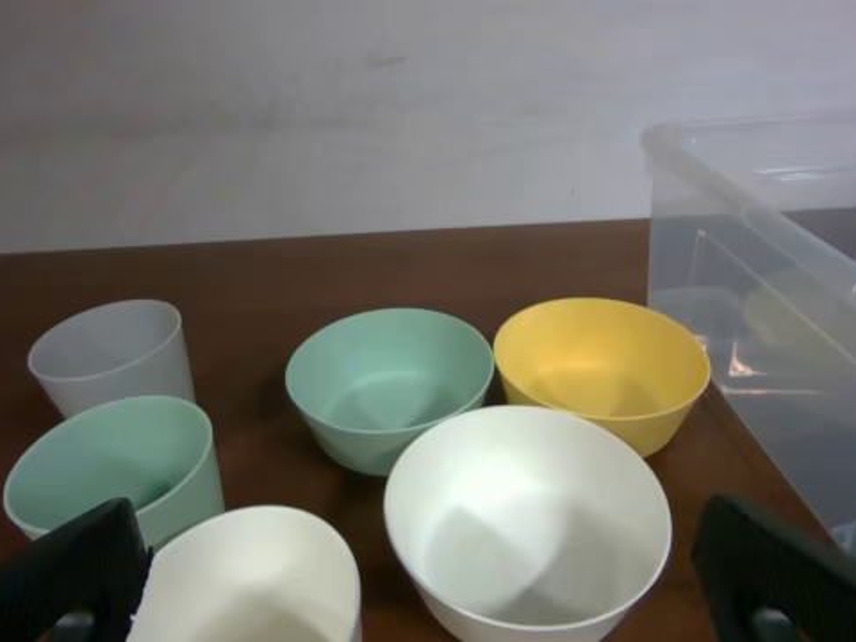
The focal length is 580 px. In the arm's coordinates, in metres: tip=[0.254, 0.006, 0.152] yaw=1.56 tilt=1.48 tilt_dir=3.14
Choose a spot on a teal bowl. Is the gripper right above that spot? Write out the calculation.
Teal bowl: pixel (391, 371)
Going straight down, the gripper lands: below the image
Error right in the image: about -0.034 m
Error up in the image: about 0.255 m
Image right, in the arm's axes = (cos(yaw), sin(yaw)) = (cos(1.56), sin(1.56)) = (0.011, 1.000)
Image up, in the arm's axes = (-sin(yaw), cos(yaw)) = (-1.000, 0.011)
Move = error right * image right + error up * image up = -0.034 * (0.011, 1.000) + 0.255 * (-1.000, 0.011) = (-0.255, -0.031) m
New position = tip + move = (0.254, 0.006) + (-0.255, -0.031) = (-0.001, -0.025) m
Distance to move = sqrt((-0.255)^2 + (-0.031)^2) = 0.257 m
Lined up (within 0.02 m)? 0.257 >= 0.02, so no
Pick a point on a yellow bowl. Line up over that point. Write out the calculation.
Yellow bowl: pixel (600, 359)
Going straight down, the gripper lands: below the image
Error right in the image: about 0.107 m
Error up in the image: about 0.256 m
Image right, in the arm's axes = (cos(yaw), sin(yaw)) = (cos(1.56), sin(1.56)) = (0.011, 1.000)
Image up, in the arm's axes = (-sin(yaw), cos(yaw)) = (-1.000, 0.011)
Move = error right * image right + error up * image up = 0.107 * (0.011, 1.000) + 0.256 * (-1.000, 0.011) = (-0.255, 0.110) m
New position = tip + move = (0.254, 0.006) + (-0.255, 0.110) = (-0.001, 0.116) m
Distance to move = sqrt((-0.255)^2 + 0.110^2) = 0.278 m
Lined up to begin with (within 0.02 m)? 0.278 >= 0.02, so no
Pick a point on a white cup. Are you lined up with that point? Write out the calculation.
White cup: pixel (74, 355)
Going straight down, the gripper lands: below the image
Error right in the image: about -0.202 m
Error up in the image: about 0.198 m
Image right, in the arm's axes = (cos(yaw), sin(yaw)) = (cos(1.56), sin(1.56)) = (0.011, 1.000)
Image up, in the arm's axes = (-sin(yaw), cos(yaw)) = (-1.000, 0.011)
Move = error right * image right + error up * image up = -0.202 * (0.011, 1.000) + 0.198 * (-1.000, 0.011) = (-0.200, -0.200) m
New position = tip + move = (0.254, 0.006) + (-0.200, -0.200) = (0.054, -0.194) m
Distance to move = sqrt((-0.200)^2 + (-0.200)^2) = 0.283 m
Lined up (within 0.02 m)? 0.283 >= 0.02, so no
